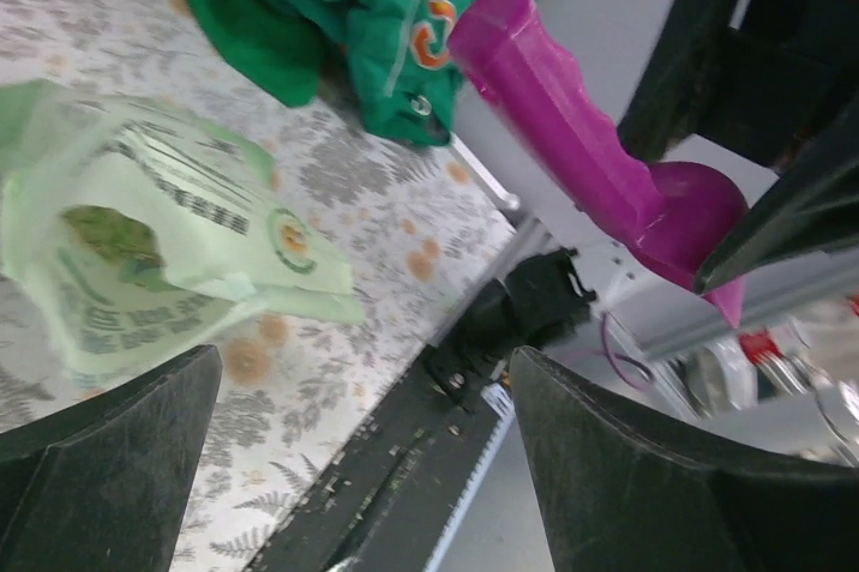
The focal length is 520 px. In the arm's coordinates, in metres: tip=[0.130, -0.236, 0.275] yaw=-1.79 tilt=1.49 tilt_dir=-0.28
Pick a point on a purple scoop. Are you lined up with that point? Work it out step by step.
Purple scoop: pixel (668, 206)
Spot straight below the gripper: (145, 511)
Gap right in the picture: about 0.102 m
Gap up in the picture: about 0.068 m
Picture right, in the arm's axes = (cos(yaw), sin(yaw)) = (cos(-1.79), sin(-1.79)) = (-0.217, -0.976)
Picture up, in the arm's axes = (-sin(yaw), cos(yaw)) = (0.976, -0.217)
Move = gap right * picture right + gap up * picture up = 0.102 * (-0.217, -0.976) + 0.068 * (0.976, -0.217) = (0.044, -0.114) m
Target = tip + move = (0.130, -0.236) + (0.044, -0.114) = (0.174, -0.350) m
Length of the move = sqrt(0.044^2 + (-0.114)^2) = 0.122 m
Lined up (within 0.02 m)? 0.122 >= 0.02, so no
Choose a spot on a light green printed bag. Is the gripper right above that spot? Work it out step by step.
Light green printed bag: pixel (107, 162)
Spot straight below the gripper: (145, 511)
Gap right in the picture: about -0.086 m
Gap up in the picture: about 0.117 m
Picture right, in the arm's axes = (cos(yaw), sin(yaw)) = (cos(-1.79), sin(-1.79)) = (-0.217, -0.976)
Picture up, in the arm's axes = (-sin(yaw), cos(yaw)) = (0.976, -0.217)
Move = gap right * picture right + gap up * picture up = -0.086 * (-0.217, -0.976) + 0.117 * (0.976, -0.217) = (0.133, 0.059) m
Target = tip + move = (0.130, -0.236) + (0.133, 0.059) = (0.263, -0.177) m
Length of the move = sqrt(0.133^2 + 0.059^2) = 0.145 m
Lined up (within 0.02 m)? 0.145 >= 0.02, so no
